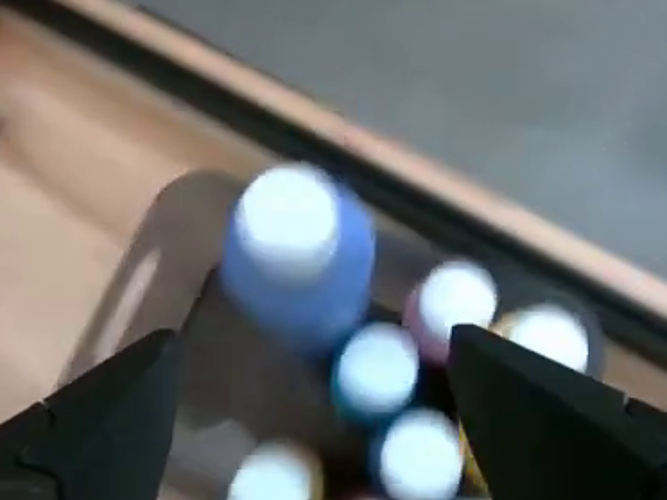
How far forward is the white cap at (294, 257), measured from the fingertips along where the gripper points? Answer in centimeters. -> Something like 4.8 cm.
Looking at the image, how far left or right of the fingertips is the white cap at (294, 257)? Answer in centimeters. -> Probably 0.4 cm to the left.
